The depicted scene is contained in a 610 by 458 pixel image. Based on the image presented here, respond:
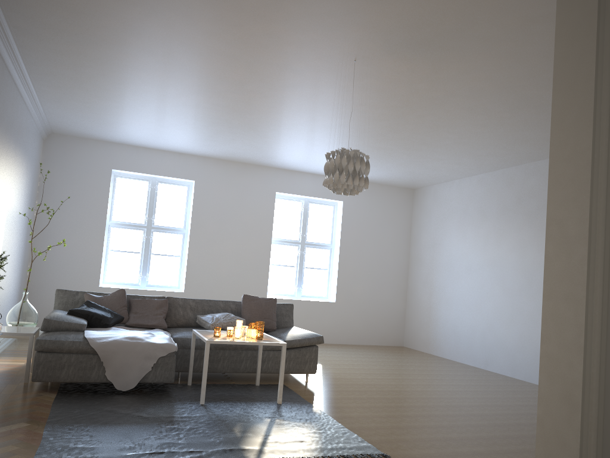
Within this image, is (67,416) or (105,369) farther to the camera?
(105,369)

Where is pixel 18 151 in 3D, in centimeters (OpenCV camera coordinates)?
(-305, -92, 562)

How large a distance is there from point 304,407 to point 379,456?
1.17m

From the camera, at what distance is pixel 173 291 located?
793cm

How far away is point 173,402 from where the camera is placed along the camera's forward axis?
4.15 m

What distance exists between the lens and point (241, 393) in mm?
4632

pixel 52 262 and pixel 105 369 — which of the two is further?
pixel 52 262

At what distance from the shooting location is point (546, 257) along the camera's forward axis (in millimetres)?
1496

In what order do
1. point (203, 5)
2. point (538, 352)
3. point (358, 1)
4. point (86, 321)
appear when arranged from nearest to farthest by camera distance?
point (358, 1)
point (203, 5)
point (86, 321)
point (538, 352)

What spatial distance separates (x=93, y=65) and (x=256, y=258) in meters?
4.28

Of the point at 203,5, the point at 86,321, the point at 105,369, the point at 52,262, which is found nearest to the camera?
the point at 203,5

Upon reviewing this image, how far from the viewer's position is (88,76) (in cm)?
499

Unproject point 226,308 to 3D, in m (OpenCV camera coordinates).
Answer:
(-0.88, 0.79, 5.90)

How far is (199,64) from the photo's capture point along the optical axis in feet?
14.7

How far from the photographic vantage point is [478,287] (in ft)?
24.9

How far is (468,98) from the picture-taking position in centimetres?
476

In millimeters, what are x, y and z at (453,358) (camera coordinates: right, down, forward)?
(2234, 1829, 7970)

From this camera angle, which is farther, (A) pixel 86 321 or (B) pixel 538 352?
(B) pixel 538 352

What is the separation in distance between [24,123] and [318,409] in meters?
4.41

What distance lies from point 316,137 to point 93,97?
256cm

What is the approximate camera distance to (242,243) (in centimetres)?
834

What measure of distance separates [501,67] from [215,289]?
5441 millimetres

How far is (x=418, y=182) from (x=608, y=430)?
25.0ft
